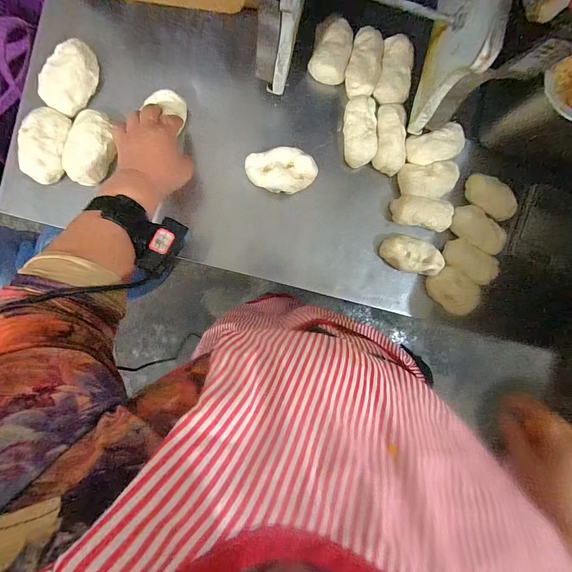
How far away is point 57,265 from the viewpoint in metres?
0.284

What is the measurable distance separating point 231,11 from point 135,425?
0.485 m

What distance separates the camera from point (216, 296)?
4.119 feet

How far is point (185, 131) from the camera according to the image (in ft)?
1.543

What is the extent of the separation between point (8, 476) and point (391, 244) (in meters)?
0.470

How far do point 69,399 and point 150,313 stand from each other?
1155mm

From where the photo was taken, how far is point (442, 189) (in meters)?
0.478

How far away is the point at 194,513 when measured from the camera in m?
0.127

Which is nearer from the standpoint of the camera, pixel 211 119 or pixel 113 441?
pixel 113 441

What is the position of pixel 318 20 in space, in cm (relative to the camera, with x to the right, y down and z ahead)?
(4.8, -39.3, 45.3)

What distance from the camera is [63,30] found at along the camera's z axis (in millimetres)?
439

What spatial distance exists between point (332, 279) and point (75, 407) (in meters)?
0.397

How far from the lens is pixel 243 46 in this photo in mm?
458

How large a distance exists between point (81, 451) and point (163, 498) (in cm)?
5.6

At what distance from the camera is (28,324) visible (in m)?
0.239

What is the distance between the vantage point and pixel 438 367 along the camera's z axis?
54.41 inches

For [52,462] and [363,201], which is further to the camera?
[363,201]

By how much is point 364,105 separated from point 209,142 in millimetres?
244

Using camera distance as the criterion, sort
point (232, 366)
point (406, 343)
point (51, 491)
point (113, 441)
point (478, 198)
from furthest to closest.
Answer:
point (406, 343)
point (478, 198)
point (232, 366)
point (113, 441)
point (51, 491)

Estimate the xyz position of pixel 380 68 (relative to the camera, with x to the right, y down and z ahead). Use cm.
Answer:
(14.3, -32.9, 46.4)

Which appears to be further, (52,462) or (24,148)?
(24,148)

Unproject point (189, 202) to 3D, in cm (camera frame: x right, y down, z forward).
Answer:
(-15.3, -13.2, 48.5)

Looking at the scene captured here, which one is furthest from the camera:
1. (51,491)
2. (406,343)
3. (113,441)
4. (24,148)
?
(406,343)
